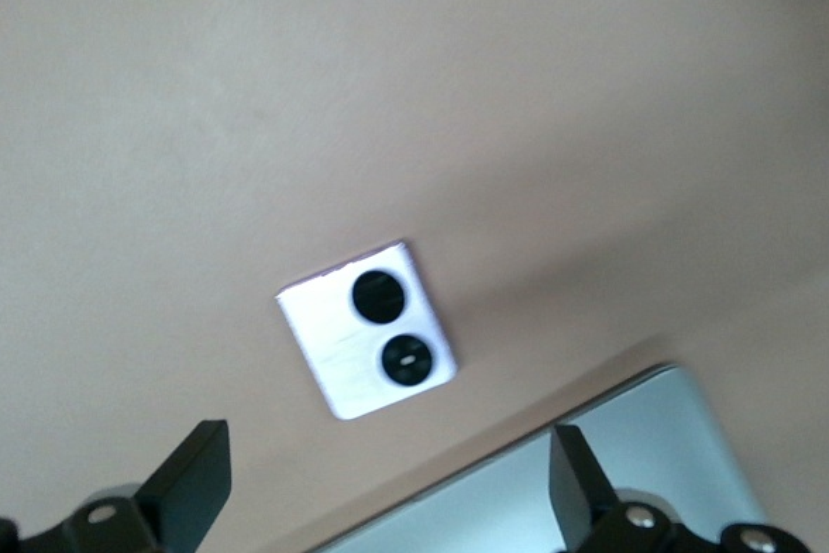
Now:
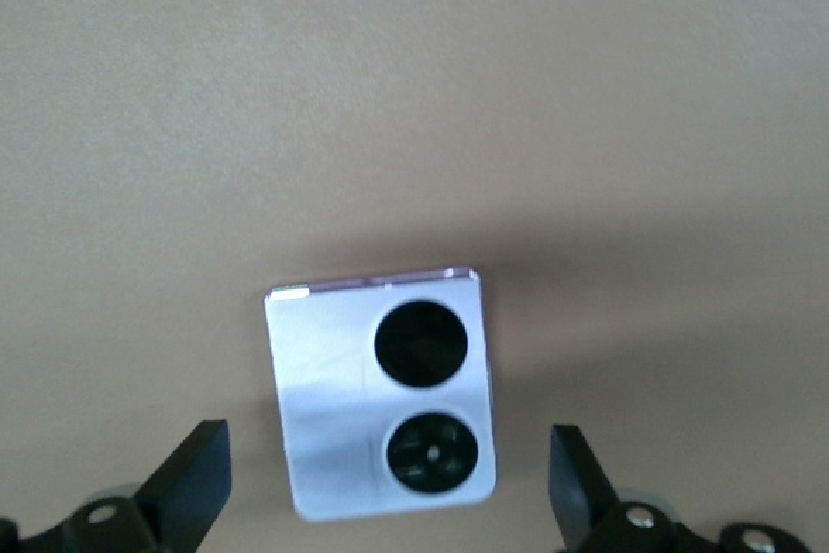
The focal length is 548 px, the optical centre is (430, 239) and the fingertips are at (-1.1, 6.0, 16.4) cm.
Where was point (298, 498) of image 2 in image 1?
[336, 409]
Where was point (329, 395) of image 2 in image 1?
[334, 343]
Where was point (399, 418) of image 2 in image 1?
[379, 344]
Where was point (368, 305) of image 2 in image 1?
[340, 282]
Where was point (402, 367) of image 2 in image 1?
[370, 313]
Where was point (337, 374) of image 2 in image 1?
[334, 329]
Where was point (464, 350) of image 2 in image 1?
[406, 293]
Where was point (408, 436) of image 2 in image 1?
[389, 353]
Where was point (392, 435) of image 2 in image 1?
[379, 355]
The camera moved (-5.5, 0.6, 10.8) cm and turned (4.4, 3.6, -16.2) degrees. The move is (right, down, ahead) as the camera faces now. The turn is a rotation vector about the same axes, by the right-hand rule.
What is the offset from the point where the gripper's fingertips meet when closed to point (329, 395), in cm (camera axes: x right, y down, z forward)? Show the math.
Match in image 1: (334, 343)
Lens distortion: small
Without the rotation = (334, 343) rotated by (-4.4, -3.6, 16.2) degrees = (265, 352)
Disparity in x = 265 - 329 = -64 px
Pixels from centre = 265 - 430 = -165 px
Depth = (focal length · move right - pixels from centre · move ahead) / disparity = (548 · (-5.5) - (-165) · 10.8) / (-64) = (-3014 - (-1782)) / (-64) = -1232 / (-64) = 19.2 cm
Right of the camera = (x - centre x) · depth / focal length = (329 - 430) · 19.2 / 548 = -3.5 cm
Down from the camera = (y - centre y) · depth / focal length = (395 - 239) · 19.2 / 548 = 5.5 cm
Offset = (right, down, depth) - fingertips = (-3.5, 5.5, 19.2) - (-1.1, 6.0, 16.4) = (-2.4, -0.5, 2.8) cm
Would closing now pinch that exact spot? no
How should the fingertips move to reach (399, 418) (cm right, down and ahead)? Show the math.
Match in image 1: (379, 344)
Lens distortion: small
Without the rotation = (379, 344) rotated by (-4.4, -3.6, 16.2) degrees = (309, 365)
Disparity in x = 309 - 399 = -90 px
Pixels from centre = 309 - 430 = -121 px
Depth = (focal length · move right - pixels from centre · move ahead) / disparity = (548 · (-5.5) - (-121) · 10.8) / (-90) = (-3014 - (-1306.8)) / (-90) = -1707.2 / (-90) = 19.0 cm
Right of the camera = (x - centre x) · depth / focal length = (399 - 430) · 19.0 / 548 = -1.1 cm
Down from the camera = (y - centre y) · depth / focal length = (418 - 239) · 19.0 / 548 = 6.2 cm
Offset = (right, down, depth) - fingertips = (-1.1, 6.2, 19.0) - (-1.1, 6.0, 16.4) = (0.0, 0.2, 2.6) cm
Would closing now pinch that exact spot? no
